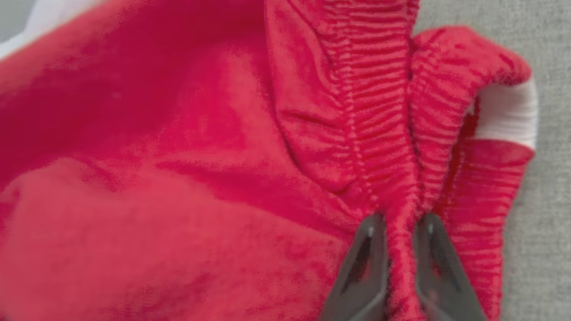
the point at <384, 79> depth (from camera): 10 centimeters
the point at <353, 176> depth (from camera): 10 centimeters
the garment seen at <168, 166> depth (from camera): 12 centimeters
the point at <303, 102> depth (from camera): 11 centimeters
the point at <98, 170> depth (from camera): 13 centimeters
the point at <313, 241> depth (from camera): 10 centimeters
